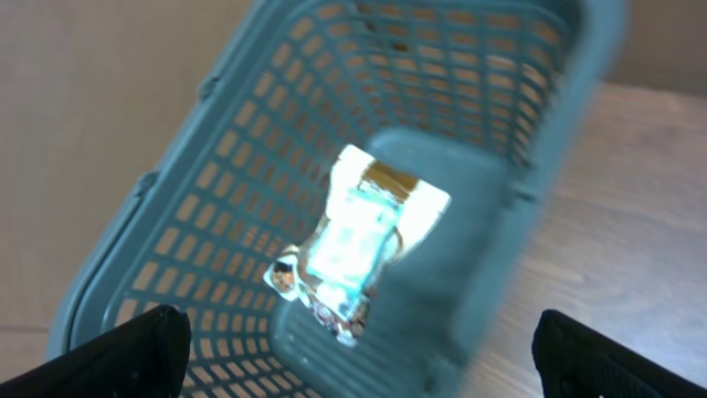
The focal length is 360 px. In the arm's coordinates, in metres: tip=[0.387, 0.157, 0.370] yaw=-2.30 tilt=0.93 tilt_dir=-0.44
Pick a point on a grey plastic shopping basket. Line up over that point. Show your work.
Grey plastic shopping basket: pixel (440, 82)
Where the gripper would land: (466, 353)
Error right in the picture ≈ 0.014 m, ignoring height (the point only appears left of the landing spot because of the viewpoint)
Error up in the picture ≈ 0.268 m
Picture right, in the arm's axes = (cos(yaw), sin(yaw)) = (cos(-2.30), sin(-2.30)) = (-0.666, -0.746)
Picture up, in the arm's axes = (-sin(yaw), cos(yaw)) = (0.746, -0.666)
Move = error right * picture right + error up * picture up = 0.014 * (-0.666, -0.746) + 0.268 * (0.746, -0.666) = (0.191, -0.189) m
Target = tip + move = (0.387, 0.157) + (0.191, -0.189) = (0.578, -0.032) m
Length of the move = sqrt(0.191^2 + (-0.189)^2) = 0.269 m
Lined up already (within 0.02 m)? 0.269 >= 0.02, so no
